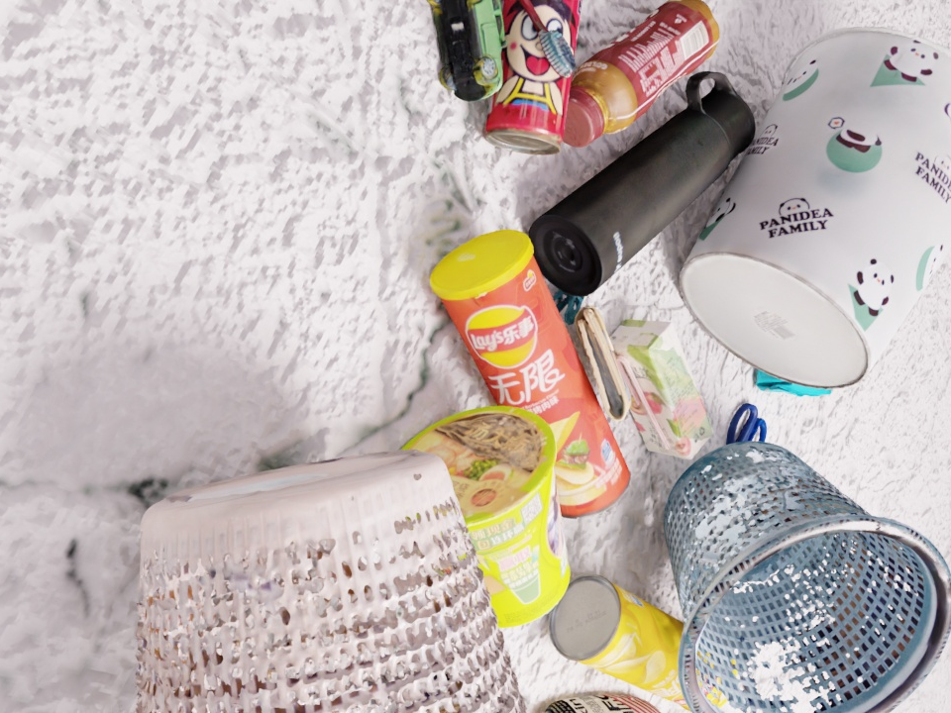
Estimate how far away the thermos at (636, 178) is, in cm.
72.2
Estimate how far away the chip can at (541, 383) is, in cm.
64.8
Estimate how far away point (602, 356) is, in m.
0.672
